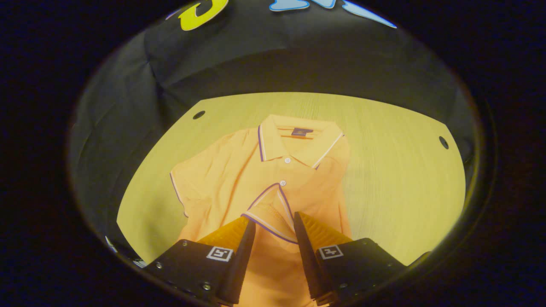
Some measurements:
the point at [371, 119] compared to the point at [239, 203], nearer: the point at [239, 203]
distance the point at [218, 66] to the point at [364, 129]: 54.1 cm
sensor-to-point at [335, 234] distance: 9.0 cm
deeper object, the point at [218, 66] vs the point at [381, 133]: the point at [218, 66]
